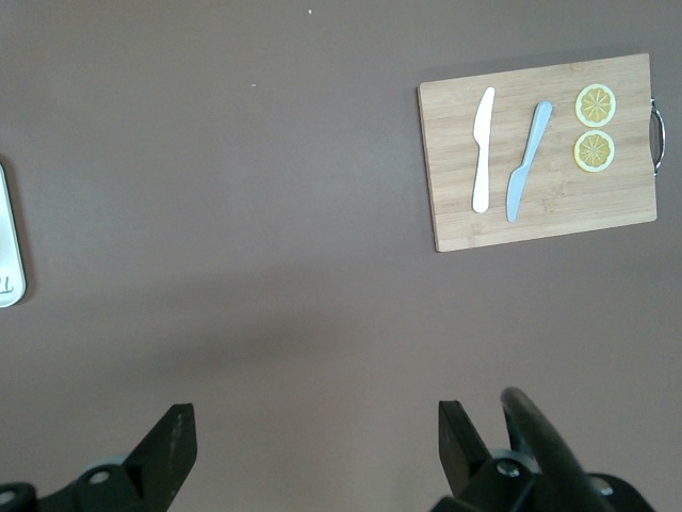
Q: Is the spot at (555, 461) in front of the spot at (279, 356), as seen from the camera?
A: yes
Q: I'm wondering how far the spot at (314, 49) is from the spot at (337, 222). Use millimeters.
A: 241mm
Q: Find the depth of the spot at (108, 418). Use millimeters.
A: 615mm
